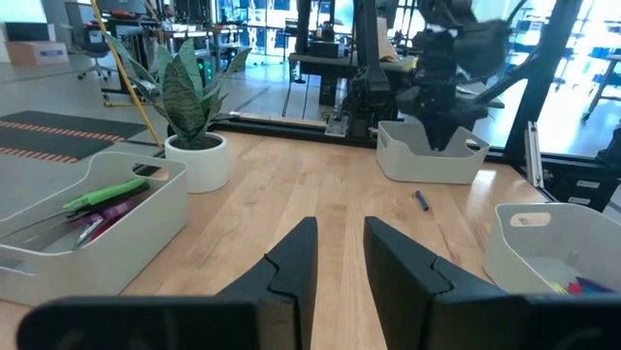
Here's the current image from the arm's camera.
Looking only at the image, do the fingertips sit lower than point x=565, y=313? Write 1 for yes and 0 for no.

0

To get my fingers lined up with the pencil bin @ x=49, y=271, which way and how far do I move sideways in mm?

229 millimeters to the left

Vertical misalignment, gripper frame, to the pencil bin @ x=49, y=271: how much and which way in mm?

106 millimeters down

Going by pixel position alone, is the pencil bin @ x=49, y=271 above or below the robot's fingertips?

below

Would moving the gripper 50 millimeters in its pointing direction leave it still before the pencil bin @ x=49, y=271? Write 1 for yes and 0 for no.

1

